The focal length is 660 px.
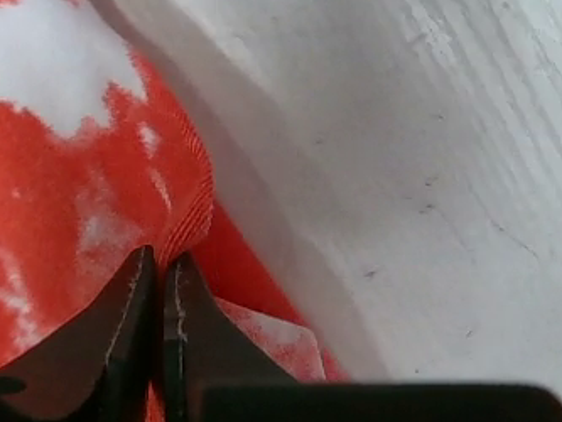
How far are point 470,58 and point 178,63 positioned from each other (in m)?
0.069

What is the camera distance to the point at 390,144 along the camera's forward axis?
0.166 m

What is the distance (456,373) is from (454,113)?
7.2 centimetres

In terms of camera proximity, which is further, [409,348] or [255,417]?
[409,348]

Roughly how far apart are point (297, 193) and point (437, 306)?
48 mm

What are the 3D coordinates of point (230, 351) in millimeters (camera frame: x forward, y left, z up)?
(89, 7, -19)

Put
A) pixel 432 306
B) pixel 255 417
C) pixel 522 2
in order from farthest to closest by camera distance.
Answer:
1. pixel 432 306
2. pixel 522 2
3. pixel 255 417

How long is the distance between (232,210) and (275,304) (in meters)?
0.029

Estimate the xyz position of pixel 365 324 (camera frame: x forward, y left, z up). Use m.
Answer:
(0.185, -0.022, -0.031)

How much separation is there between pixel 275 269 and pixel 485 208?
55 mm

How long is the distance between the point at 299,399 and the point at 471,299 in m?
0.154

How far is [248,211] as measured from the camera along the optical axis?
176mm

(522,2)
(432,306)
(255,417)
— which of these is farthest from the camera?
(432,306)

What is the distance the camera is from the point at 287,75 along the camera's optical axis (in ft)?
0.533

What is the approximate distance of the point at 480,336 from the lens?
183 millimetres

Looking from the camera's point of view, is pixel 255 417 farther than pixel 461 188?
No

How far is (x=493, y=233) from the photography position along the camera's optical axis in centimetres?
17.2

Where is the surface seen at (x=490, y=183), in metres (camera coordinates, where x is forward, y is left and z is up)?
(0.168, -0.050, 0.007)

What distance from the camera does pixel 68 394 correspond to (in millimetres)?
70

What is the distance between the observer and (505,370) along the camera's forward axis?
185mm

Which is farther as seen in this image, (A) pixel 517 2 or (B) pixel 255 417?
(A) pixel 517 2

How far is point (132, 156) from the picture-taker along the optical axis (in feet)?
0.539

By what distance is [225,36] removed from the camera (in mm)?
160
